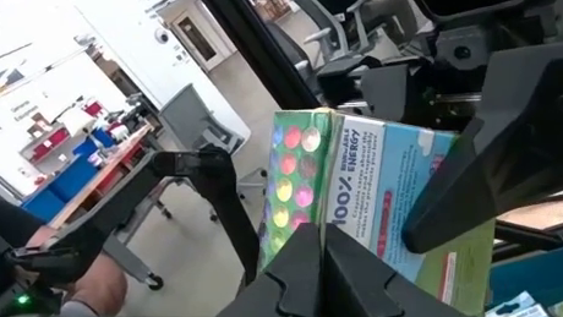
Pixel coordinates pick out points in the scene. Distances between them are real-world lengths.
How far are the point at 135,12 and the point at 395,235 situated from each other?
15.935ft

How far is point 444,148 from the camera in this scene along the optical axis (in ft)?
0.489

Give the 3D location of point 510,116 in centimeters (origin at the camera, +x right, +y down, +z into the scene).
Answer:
(8.6, -1.6, 15.1)

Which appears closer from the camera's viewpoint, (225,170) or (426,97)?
(426,97)

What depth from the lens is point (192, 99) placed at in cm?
363.3

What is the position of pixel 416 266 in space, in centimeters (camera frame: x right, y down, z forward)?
(4.9, 3.9, 14.3)

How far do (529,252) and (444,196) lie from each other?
1.796 feet

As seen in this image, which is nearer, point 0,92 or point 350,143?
point 350,143

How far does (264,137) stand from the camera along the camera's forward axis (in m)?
4.373

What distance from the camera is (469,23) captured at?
0.187 m

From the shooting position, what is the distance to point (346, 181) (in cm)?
12.6

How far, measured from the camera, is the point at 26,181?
4.840 metres

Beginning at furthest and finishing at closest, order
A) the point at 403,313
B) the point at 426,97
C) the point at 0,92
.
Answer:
1. the point at 0,92
2. the point at 426,97
3. the point at 403,313

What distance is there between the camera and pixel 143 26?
174.29 inches

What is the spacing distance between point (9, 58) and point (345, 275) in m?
5.740

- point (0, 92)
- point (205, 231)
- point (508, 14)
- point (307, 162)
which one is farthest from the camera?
point (0, 92)

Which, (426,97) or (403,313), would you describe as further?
(426,97)

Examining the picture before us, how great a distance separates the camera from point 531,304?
0.533 meters

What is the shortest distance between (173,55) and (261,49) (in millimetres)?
4338

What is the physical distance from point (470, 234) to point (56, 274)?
16.04 inches

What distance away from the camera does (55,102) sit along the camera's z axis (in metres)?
4.871

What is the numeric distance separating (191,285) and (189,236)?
31.83 inches

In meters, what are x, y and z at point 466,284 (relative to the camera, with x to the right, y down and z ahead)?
(0.074, 0.050, 0.157)
